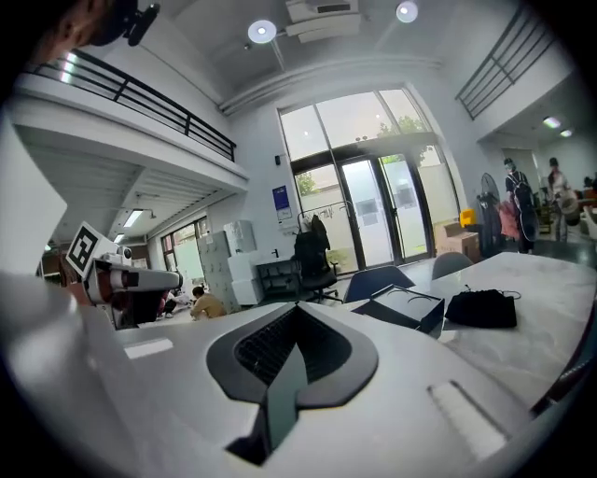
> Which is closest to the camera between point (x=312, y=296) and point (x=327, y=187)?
point (x=312, y=296)
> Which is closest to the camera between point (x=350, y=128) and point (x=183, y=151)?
point (x=183, y=151)
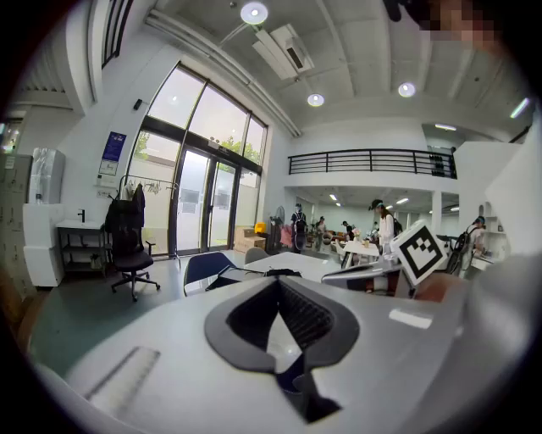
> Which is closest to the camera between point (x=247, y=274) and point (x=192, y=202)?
point (x=247, y=274)
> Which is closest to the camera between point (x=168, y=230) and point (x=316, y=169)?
point (x=168, y=230)
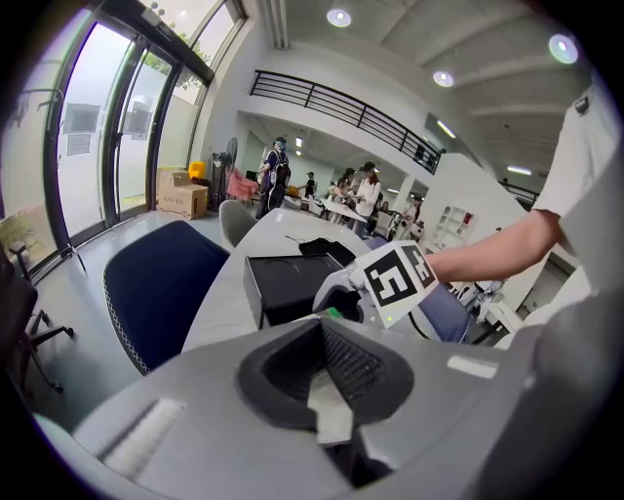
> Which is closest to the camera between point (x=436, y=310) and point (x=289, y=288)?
point (x=289, y=288)
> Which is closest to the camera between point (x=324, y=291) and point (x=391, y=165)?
point (x=324, y=291)
